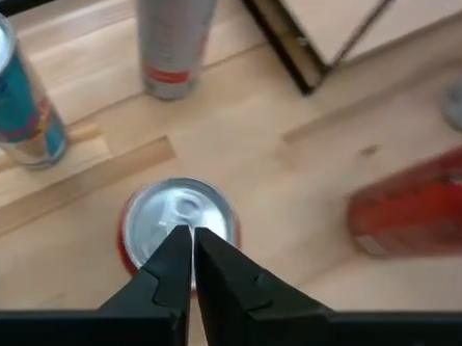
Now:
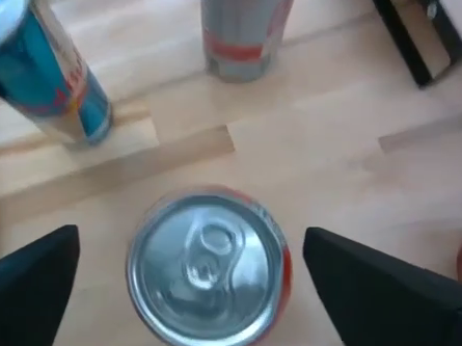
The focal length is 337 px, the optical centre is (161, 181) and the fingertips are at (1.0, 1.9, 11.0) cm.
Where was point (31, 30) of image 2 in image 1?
[14, 68]
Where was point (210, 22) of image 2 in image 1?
[145, 53]
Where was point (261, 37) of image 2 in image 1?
[188, 63]
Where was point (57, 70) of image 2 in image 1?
[29, 99]
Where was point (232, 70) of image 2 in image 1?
[166, 90]
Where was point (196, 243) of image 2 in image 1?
[171, 213]
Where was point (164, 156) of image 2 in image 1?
[118, 166]
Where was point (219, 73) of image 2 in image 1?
[156, 94]
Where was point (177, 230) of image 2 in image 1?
[156, 208]
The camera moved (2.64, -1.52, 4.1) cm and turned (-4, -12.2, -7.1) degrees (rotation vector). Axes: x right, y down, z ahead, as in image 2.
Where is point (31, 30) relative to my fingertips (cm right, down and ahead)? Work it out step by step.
Same point in image 1: (14, 68)
Lens distortion: small
With the camera's turn undone = (14, 68) rotated by (4, 12.2, 7.1) degrees = (106, 37)
Shift in x = 106 - 31 = 75 px
Pixels from centre = 106 - 161 = -55 px
Depth = (focal length * move right - pixels from centre * move ahead) / shift = (337 * 2.64 - (-55) * 4.1) / 75 = (889.68 - (-225.5)) / 75 = 1115.18 / 75 = 14.9 cm
Right of the camera = (x - centre x) * depth / focal length = (31 - 161) * 14.9 / 337 = -5.7 cm
Down from the camera = (y - centre y) * depth / focal length = (30 - 181) * 14.9 / 337 = -6.7 cm
From the fingertips = (right, down, depth) - fingertips = (-5.7, -6.7, 14.9) - (1.0, 1.9, 11.0) = (-6.7, -8.6, 3.9) cm
Would the fingertips close on that exact spot? no
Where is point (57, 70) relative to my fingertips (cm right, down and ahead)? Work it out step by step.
Same point in image 1: (29, 99)
Lens distortion: small
With the camera's turn undone = (29, 99) rotated by (4, 12.2, 7.1) degrees = (116, 68)
Shift in x = 116 - 57 = 59 px
Pixels from centre = 116 - 161 = -45 px
Depth = (focal length * move right - pixels from centre * move ahead) / shift = (337 * 2.64 - (-45) * 4.1) / 59 = (889.68 - (-184.5)) / 59 = 1074.18 / 59 = 18.2 cm
Right of the camera = (x - centre x) * depth / focal length = (57 - 161) * 18.2 / 337 = -5.6 cm
Down from the camera = (y - centre y) * depth / focal length = (70 - 181) * 18.2 / 337 = -6.0 cm
From the fingertips = (right, down, depth) - fingertips = (-5.6, -6.0, 18.2) - (1.0, 1.9, 11.0) = (-6.6, -7.9, 7.2) cm
Would the fingertips close on that exact spot? no
